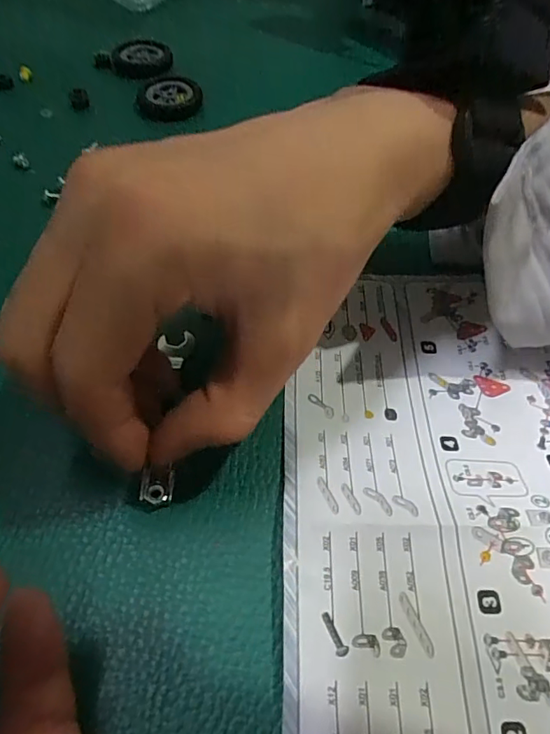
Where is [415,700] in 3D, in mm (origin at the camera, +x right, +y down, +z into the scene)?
(35, 84, 127)

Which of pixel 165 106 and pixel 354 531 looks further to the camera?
pixel 165 106

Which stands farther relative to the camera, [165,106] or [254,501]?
[165,106]

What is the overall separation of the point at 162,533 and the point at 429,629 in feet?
0.264

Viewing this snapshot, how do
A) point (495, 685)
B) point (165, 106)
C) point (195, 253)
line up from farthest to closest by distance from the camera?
point (165, 106) → point (495, 685) → point (195, 253)

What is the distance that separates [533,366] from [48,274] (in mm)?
171

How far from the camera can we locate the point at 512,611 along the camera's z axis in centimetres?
13.7

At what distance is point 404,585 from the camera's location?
0.462ft

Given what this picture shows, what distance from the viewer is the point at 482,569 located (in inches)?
5.63

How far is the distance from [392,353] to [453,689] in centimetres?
11.1

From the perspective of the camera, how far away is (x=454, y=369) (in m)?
0.194

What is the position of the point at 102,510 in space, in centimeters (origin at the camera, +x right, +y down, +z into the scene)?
(-5.4, 4.5, 15.7)

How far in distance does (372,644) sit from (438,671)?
0.057ft

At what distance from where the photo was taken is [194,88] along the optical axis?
0.303m

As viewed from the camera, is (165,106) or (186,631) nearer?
(186,631)

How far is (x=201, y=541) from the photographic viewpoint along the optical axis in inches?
6.04

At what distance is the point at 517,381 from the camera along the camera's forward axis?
189mm

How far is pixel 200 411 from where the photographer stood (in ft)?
0.456

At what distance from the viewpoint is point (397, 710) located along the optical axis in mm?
126

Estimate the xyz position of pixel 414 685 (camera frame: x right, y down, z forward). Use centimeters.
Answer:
(3.5, 8.1, 12.8)

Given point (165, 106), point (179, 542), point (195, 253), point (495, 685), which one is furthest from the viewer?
point (165, 106)

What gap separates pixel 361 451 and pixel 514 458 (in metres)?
0.052

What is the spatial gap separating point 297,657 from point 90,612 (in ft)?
0.190
